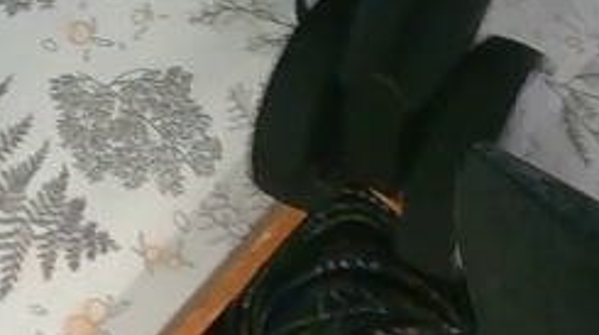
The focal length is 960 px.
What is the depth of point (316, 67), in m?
0.200
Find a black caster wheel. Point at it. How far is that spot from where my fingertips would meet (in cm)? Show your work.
Where the fingertips would meet: pixel (177, 165), depth ≈ 14.9 cm
Black caster wheel: pixel (297, 145), depth ≈ 20.1 cm
Forward = object depth - fingertip depth = 20.1 - 14.9 = 5.2 cm
Right of the fingertips ≈ 2.5 cm
Down from the fingertips ≈ 0.2 cm
Straight-line distance = √(forward² + right² + down²) = √(5.2² + 2.5² + 0.2²) = 5.8 cm
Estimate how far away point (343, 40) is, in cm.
19.5
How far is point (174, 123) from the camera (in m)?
0.394
